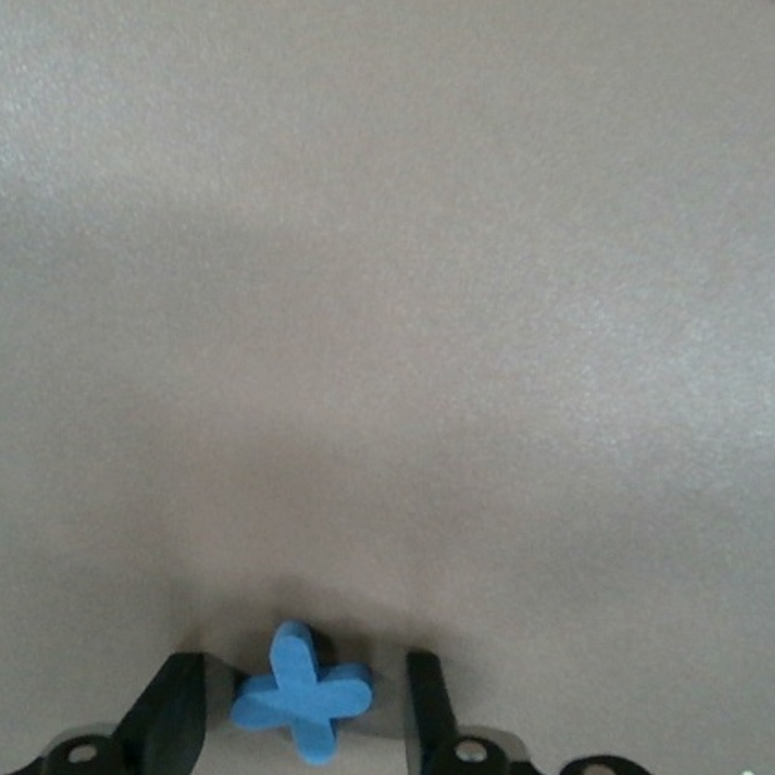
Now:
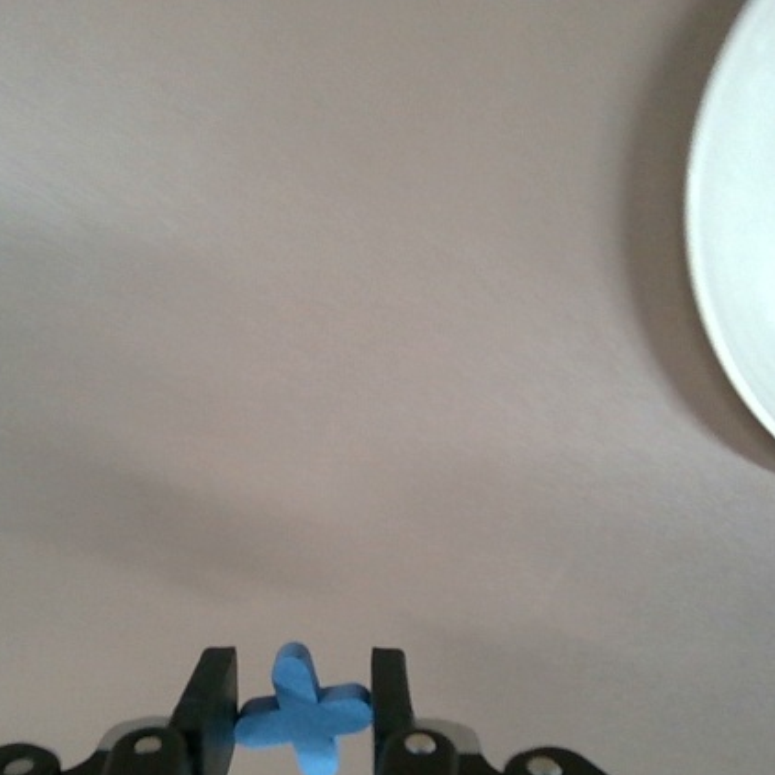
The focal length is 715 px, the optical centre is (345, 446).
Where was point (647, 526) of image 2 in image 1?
[629, 158]
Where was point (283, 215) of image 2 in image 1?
out of view
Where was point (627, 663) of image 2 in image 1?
[598, 422]
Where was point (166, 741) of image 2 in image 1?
on the gripper
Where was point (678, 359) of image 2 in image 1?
out of view
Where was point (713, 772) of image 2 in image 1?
[750, 615]
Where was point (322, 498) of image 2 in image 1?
[32, 118]
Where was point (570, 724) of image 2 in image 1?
[501, 535]
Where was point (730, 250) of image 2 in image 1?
out of view
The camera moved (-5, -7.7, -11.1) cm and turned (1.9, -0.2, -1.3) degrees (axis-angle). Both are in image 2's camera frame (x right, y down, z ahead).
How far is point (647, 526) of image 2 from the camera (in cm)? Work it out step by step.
Same point in image 1: (629, 158)
Lens distortion: small
Without the rotation = (629, 158) rotated by (-1.9, 0.2, 1.3) degrees = (634, 191)
Disparity in y = 191 - 526 = -335 px
Pixels from centre = 191 - 446 = -255 px
Depth = (focal length * move down - pixels from centre * move ahead) / disparity = (715 * (-7.7) - (-255) * (-11.1)) / (-335) = (-5505.5 - 2830.5) / (-335) = -8336 / (-335) = 24.9 cm
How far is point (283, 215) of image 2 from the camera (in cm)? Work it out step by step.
Same point in image 1: out of view, so can't triangulate
Depth by eye ~ 23.4 cm
